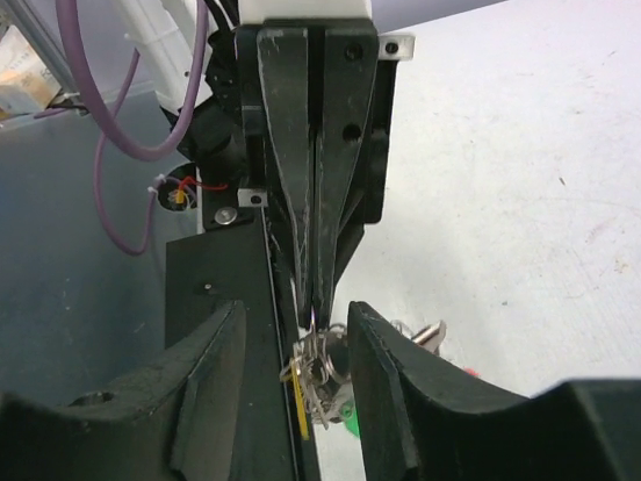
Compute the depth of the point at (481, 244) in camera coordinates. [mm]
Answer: 530
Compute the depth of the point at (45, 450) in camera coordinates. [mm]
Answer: 38
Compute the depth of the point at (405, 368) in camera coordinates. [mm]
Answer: 87
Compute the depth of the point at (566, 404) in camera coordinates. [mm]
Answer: 34
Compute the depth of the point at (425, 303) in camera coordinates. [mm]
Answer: 500
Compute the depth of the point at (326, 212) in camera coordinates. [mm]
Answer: 187
